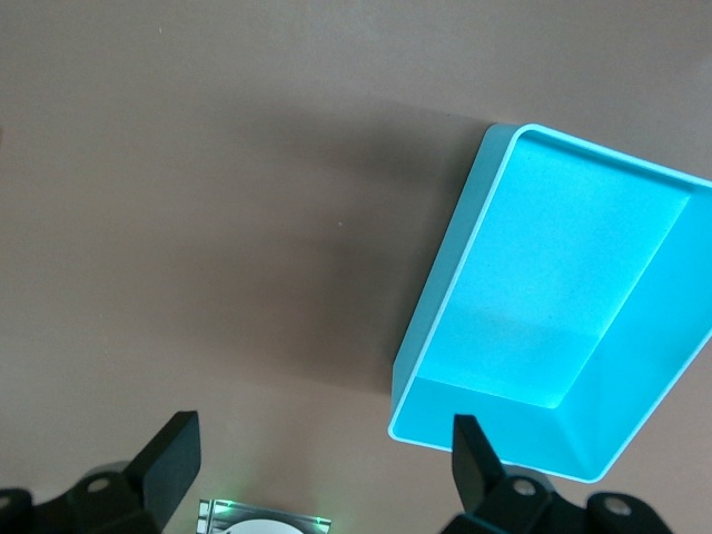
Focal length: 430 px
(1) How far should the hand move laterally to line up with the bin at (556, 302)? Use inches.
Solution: Something like 9.2 in to the right.
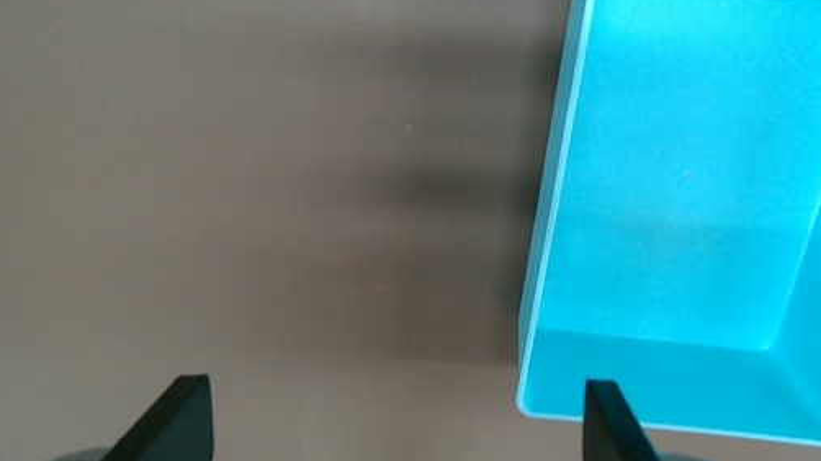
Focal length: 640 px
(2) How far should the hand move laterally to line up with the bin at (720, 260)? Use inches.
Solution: Something like 9.3 in to the right.
